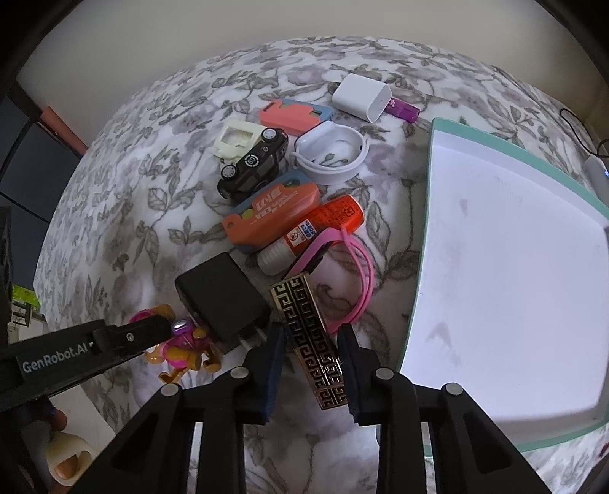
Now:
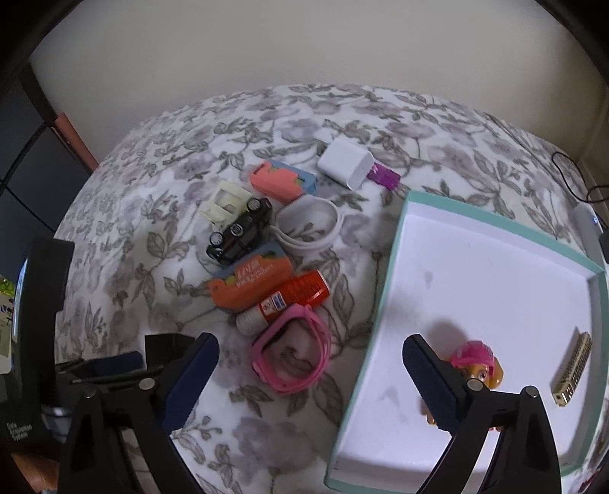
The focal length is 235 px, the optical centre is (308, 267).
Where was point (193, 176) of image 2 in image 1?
[194, 127]
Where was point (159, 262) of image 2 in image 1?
[162, 215]
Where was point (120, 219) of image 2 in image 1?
[117, 184]
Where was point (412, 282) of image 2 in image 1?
[448, 209]
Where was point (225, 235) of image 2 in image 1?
[238, 167]
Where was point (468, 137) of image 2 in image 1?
[479, 84]
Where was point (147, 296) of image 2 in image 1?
[150, 252]
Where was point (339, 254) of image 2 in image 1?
[367, 181]
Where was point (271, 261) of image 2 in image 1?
[294, 188]
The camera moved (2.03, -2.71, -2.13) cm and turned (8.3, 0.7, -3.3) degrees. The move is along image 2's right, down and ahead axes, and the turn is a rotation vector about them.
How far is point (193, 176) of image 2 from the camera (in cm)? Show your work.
Same point in image 1: (194, 127)
Lens distortion: too large to triangulate
Depth ~ 28.3 cm
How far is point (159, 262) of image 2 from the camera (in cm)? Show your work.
Same point in image 1: (162, 215)
Lens distortion: too large to triangulate
Depth ~ 23.0 cm
